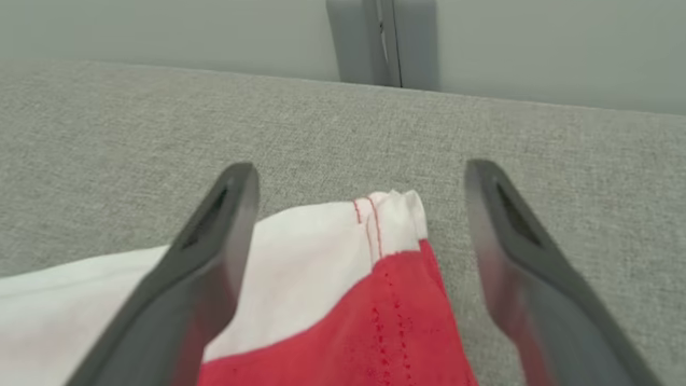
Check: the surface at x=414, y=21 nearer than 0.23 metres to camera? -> no
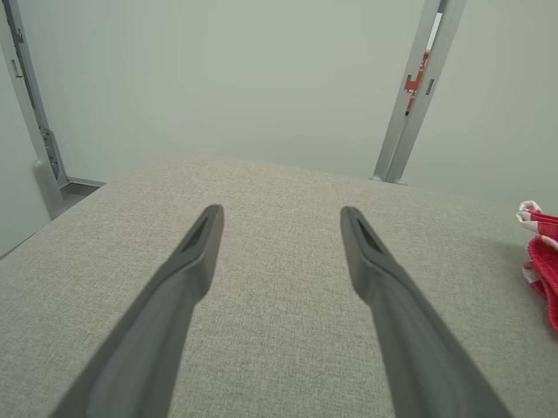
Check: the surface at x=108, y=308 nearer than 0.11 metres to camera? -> no
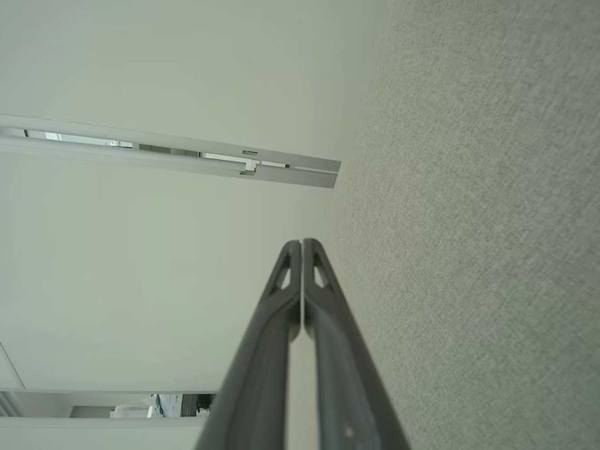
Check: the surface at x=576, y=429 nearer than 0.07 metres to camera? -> no
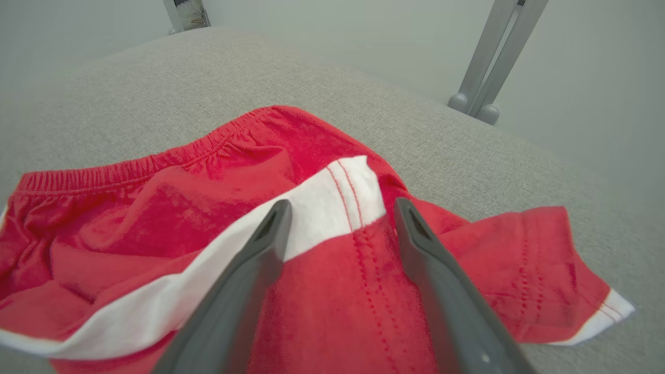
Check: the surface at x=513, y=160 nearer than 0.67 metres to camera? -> yes
